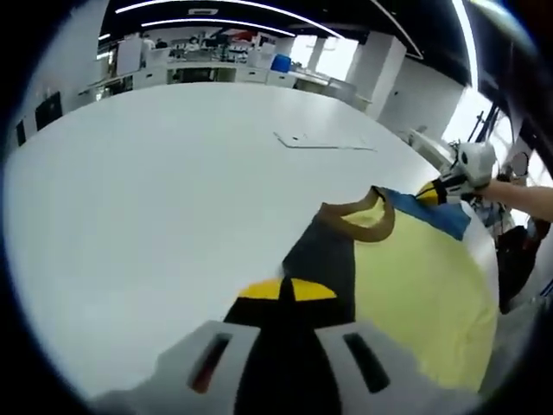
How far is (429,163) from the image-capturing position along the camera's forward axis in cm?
61.8

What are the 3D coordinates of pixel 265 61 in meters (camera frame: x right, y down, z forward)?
(-0.235, -1.770, 1.772)

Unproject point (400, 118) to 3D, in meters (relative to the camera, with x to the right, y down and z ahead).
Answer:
(3.118, -2.266, 3.789)

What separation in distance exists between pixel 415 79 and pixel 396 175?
519.3 centimetres

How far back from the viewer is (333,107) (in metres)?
0.72

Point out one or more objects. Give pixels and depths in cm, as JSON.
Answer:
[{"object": "thin flat template", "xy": [324, 140], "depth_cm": 36.5}, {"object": "white table", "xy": [156, 172], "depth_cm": 18.2}]

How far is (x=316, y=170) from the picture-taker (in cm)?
26.7

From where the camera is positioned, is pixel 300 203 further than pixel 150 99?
No

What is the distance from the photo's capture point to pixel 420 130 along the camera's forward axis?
2.37 meters

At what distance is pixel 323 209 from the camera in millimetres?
198

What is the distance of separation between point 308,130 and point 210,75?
2886 mm

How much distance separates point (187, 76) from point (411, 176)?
3.07 meters

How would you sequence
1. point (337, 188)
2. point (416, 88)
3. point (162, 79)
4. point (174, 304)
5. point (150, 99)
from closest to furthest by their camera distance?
point (174, 304) < point (337, 188) < point (150, 99) < point (162, 79) < point (416, 88)

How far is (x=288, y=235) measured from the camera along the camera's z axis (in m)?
0.17

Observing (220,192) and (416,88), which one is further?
(416,88)

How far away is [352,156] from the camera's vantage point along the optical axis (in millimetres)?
349

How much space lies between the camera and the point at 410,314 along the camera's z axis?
0.406 ft

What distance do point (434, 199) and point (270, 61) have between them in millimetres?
2397
